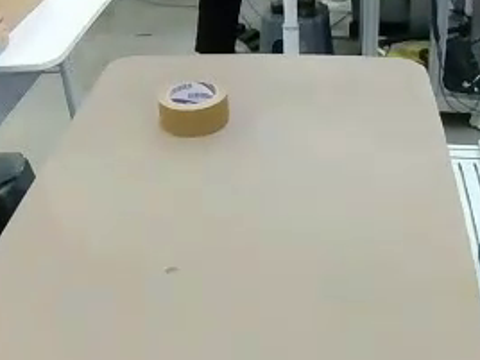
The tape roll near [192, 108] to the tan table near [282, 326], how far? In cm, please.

41.2 centimeters

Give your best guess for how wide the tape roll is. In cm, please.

10.4 centimeters

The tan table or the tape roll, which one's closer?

The tan table

